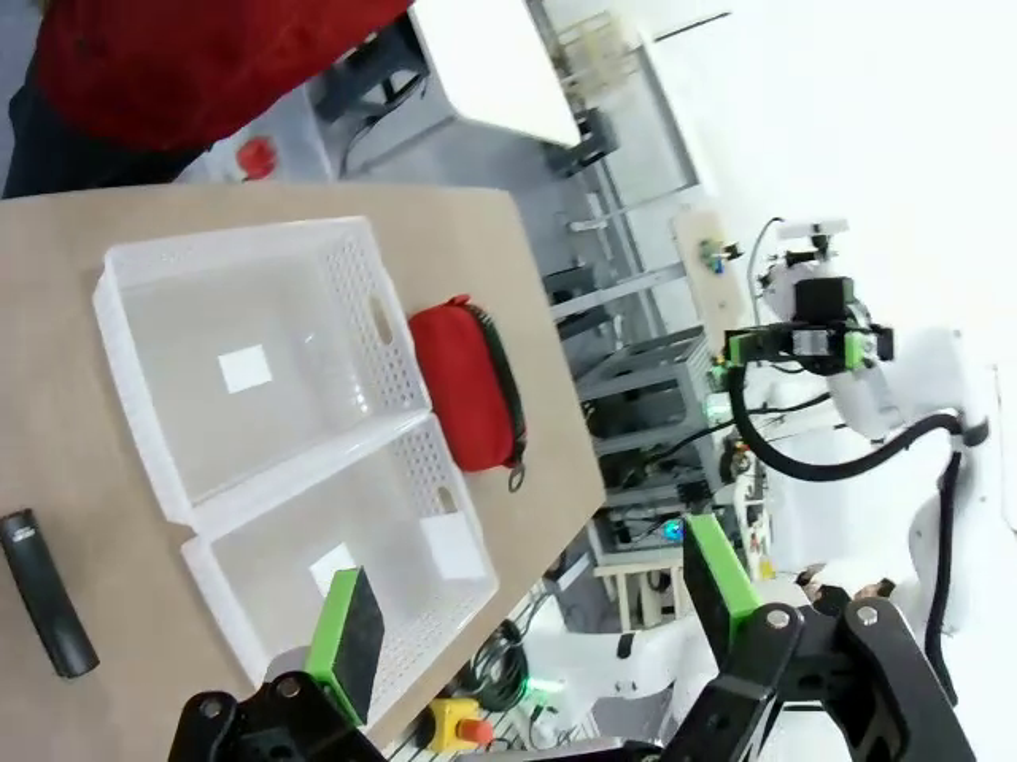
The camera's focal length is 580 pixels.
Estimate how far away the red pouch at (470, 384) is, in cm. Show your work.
True size ≈ 20.4 cm
Endpoints: (444, 304), (497, 465)
Size in pixels = √((497 - 444)² + (465 - 304)²) = 169 px
Depth = focal length · true size / size in pixels = 580 · 20.4 / 169 = 70.0 cm
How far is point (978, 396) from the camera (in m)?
0.450
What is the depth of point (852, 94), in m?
2.908
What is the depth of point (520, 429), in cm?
68.6
